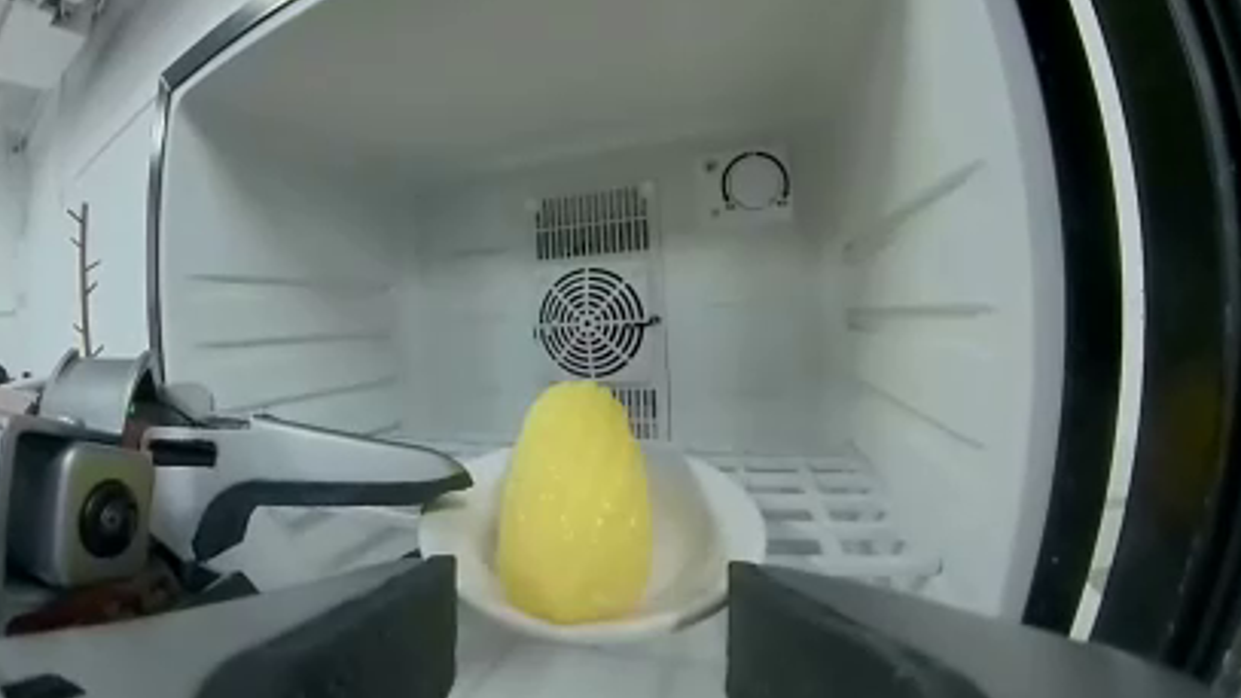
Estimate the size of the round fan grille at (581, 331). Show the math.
Actual size ≈ 8.3 cm
Opposite edges: (554, 359), (630, 284)
Apparent size = sqrt((630 - 554)^2 + (359 - 284)^2) = 107 px
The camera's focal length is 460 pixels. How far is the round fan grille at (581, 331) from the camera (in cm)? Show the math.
Depth = focal length * actual size / apparent size = 460 * 8.3 / 107 = 35.7 cm
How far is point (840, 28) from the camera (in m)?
0.182
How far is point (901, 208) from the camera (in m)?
0.197
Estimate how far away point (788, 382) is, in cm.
30.9
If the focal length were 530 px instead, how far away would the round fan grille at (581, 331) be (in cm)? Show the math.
Depth = focal length * actual size / apparent size = 530 * 8.3 / 107 = 41.1 cm
